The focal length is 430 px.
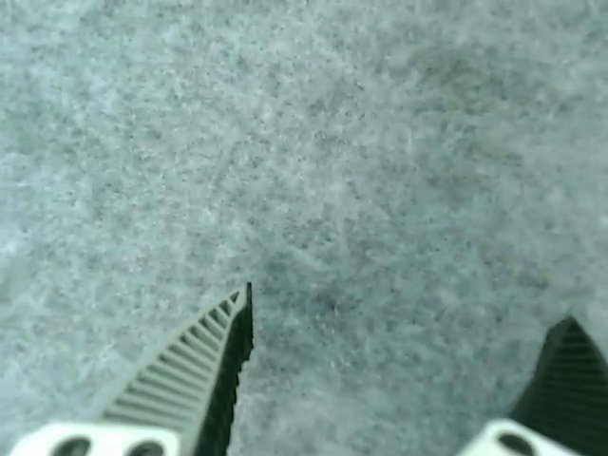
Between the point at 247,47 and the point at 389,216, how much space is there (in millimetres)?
69

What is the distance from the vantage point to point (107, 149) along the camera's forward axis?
0.132 m

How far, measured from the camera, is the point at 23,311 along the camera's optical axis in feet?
0.426

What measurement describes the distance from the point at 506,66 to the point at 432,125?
31mm

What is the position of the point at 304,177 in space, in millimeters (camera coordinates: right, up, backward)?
(1, 16, -134)

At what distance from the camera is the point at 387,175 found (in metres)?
0.135

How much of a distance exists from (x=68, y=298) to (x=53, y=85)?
0.214 ft

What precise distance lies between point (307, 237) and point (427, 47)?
0.234 feet

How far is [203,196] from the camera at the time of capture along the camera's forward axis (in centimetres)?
13.3

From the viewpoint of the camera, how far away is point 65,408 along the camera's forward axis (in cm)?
13.0

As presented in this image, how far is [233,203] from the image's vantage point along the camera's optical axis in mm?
133

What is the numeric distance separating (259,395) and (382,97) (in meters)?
0.101

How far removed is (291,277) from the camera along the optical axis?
0.438ft

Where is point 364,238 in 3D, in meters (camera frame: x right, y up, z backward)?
(0.020, -0.003, -0.135)

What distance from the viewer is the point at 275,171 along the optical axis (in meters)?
0.134

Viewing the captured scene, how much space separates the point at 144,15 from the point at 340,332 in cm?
11.5

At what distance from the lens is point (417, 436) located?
0.442 ft

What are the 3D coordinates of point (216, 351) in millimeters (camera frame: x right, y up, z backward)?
(-19, -28, -96)
